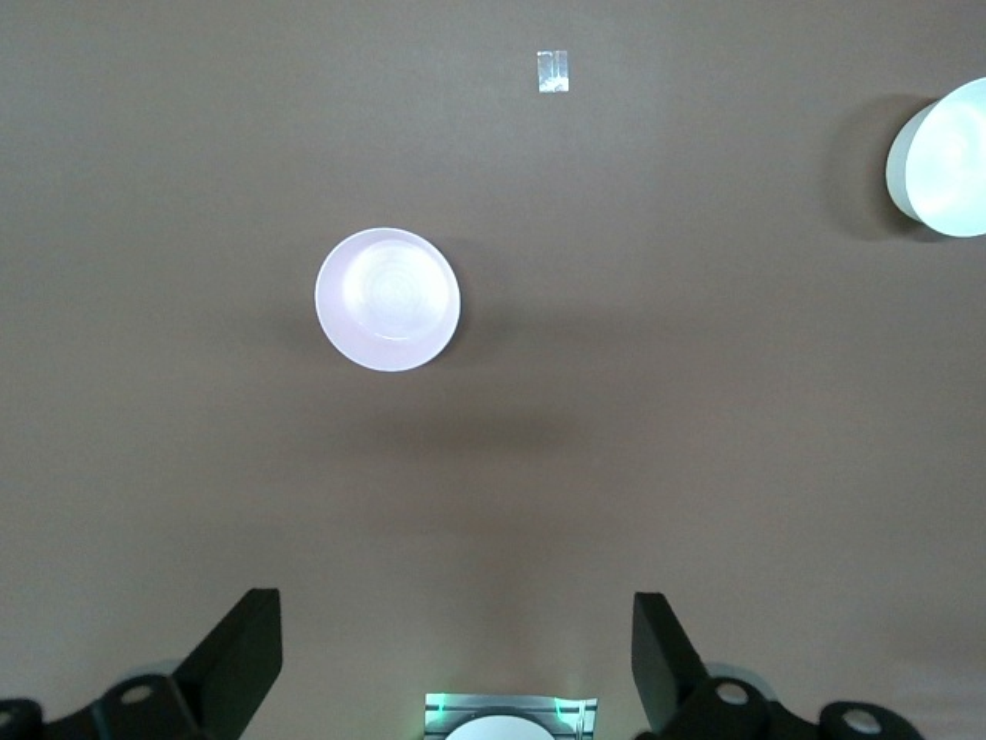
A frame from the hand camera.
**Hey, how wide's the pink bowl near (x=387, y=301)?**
4.9 in

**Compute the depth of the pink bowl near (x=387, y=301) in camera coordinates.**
21.0 in

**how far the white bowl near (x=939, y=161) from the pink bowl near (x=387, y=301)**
18.2 in

